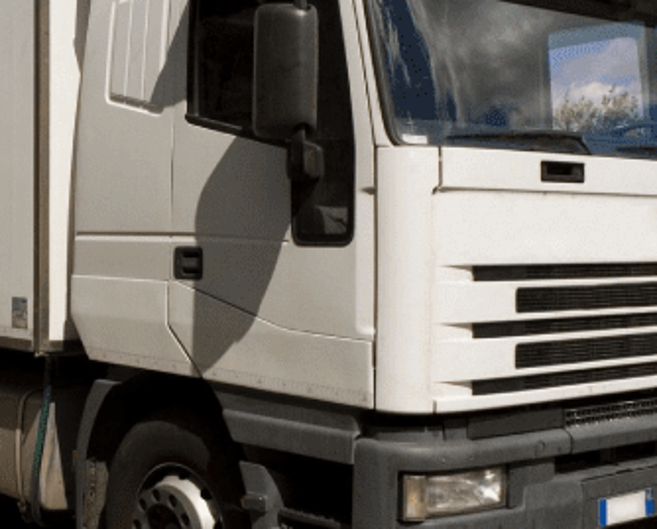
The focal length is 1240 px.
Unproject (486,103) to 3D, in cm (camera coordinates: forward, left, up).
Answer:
(471, -59, 60)

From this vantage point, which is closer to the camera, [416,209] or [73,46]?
[416,209]

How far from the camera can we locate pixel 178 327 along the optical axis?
5.26 meters

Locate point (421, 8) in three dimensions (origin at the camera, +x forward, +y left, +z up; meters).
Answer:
(4.63, -0.34, 0.94)

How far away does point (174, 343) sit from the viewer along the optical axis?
529 centimetres

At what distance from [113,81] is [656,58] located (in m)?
2.38

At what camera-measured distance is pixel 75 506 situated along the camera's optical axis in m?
5.99

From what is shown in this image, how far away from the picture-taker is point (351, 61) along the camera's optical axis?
4.56 metres

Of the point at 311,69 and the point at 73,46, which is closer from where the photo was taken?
the point at 311,69

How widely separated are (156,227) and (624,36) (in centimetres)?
214

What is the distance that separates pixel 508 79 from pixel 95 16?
206 centimetres

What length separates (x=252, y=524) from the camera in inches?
192

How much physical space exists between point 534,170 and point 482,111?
29 cm

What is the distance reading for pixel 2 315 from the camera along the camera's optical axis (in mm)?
6140

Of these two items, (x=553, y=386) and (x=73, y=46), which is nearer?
(x=553, y=386)

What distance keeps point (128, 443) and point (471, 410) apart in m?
1.78

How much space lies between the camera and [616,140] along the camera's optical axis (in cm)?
516

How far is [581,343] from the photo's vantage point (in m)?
4.91

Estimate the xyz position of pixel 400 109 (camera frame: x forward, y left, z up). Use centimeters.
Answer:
(450, -26, 56)

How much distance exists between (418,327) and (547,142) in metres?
0.95

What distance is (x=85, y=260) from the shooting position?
5.76 m
